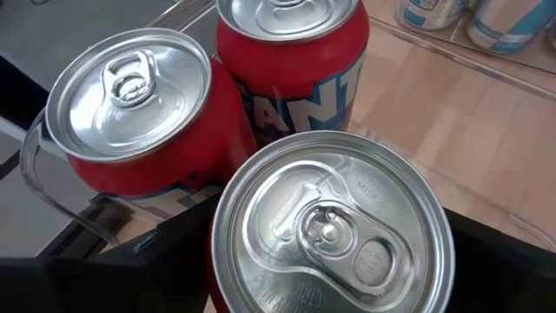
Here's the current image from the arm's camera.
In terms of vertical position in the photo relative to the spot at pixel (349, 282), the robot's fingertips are further up.
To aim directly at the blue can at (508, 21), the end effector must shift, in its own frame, up.
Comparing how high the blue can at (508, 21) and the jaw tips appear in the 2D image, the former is higher.
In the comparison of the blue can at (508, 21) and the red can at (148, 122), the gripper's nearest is the red can.
